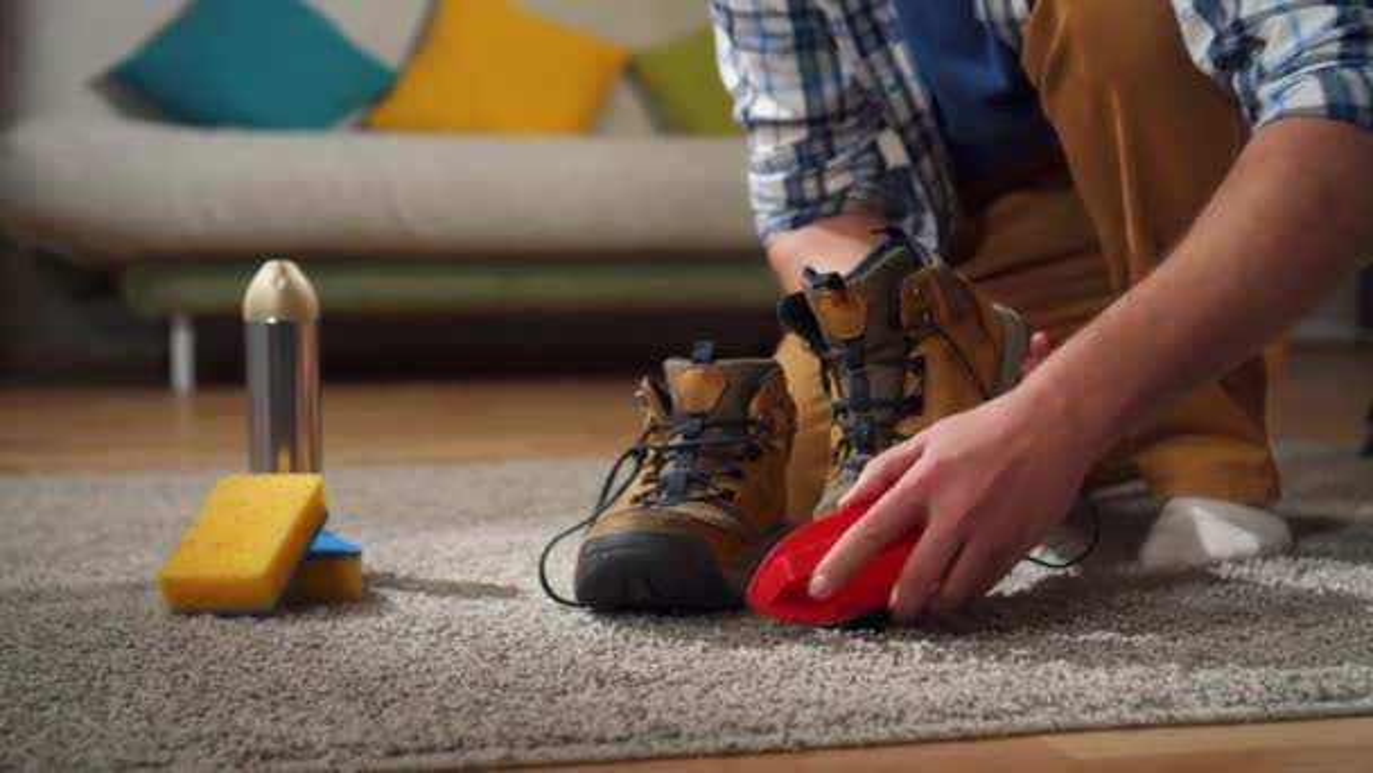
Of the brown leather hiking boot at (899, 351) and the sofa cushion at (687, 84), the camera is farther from the sofa cushion.
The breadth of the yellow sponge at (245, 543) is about 0.07 m.
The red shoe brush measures 0.06 m across.
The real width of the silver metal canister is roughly 0.05 m.
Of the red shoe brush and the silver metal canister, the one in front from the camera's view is the red shoe brush.
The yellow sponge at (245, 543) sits 1.64 m from the camera.
